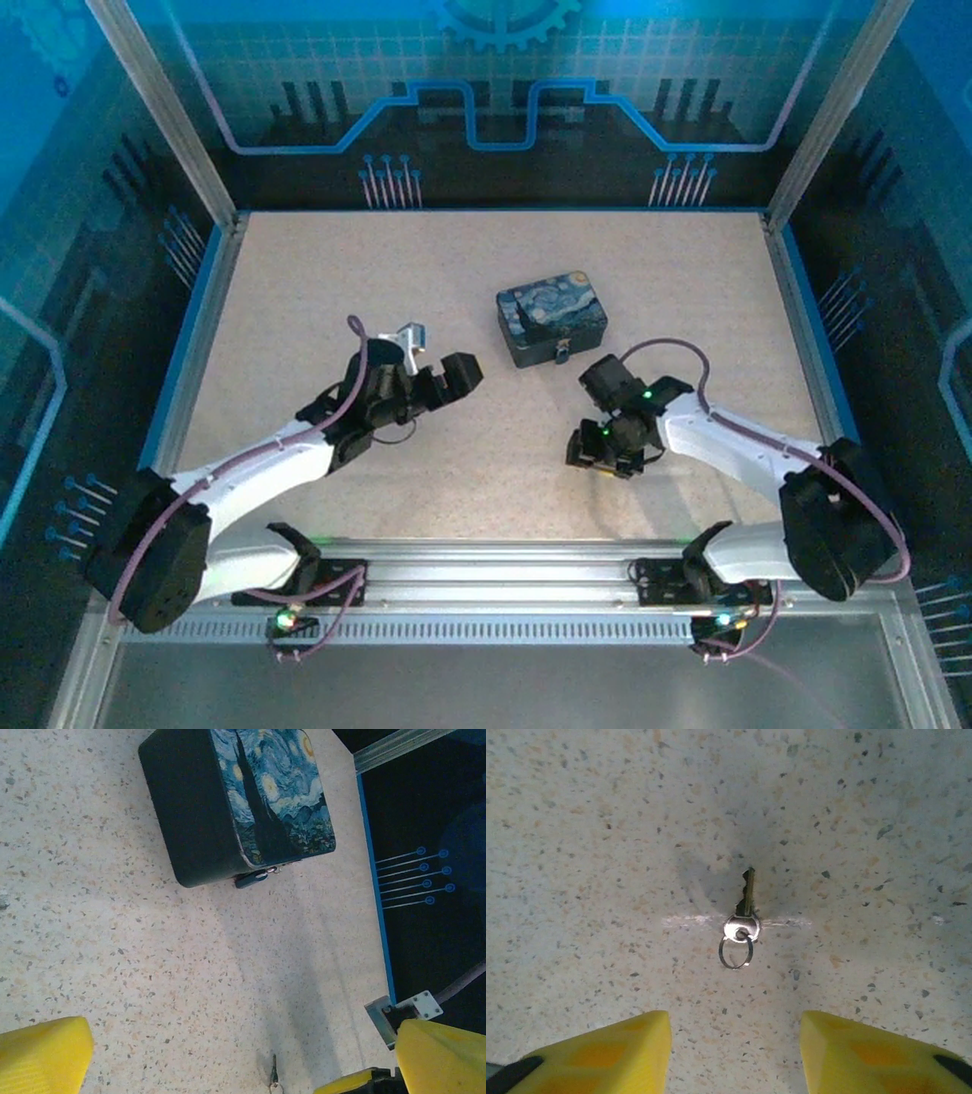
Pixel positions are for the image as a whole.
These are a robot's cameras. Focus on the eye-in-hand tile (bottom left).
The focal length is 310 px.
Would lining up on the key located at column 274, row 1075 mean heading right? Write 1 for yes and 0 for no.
1

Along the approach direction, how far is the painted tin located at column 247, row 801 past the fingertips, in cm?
Approx. 16.9 cm.

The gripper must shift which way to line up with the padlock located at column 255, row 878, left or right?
Easy: right.

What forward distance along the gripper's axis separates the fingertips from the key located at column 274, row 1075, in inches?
5.4 in along the approach axis.

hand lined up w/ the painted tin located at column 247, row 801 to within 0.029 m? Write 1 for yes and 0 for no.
0

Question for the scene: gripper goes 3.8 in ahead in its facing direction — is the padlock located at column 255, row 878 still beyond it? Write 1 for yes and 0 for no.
1

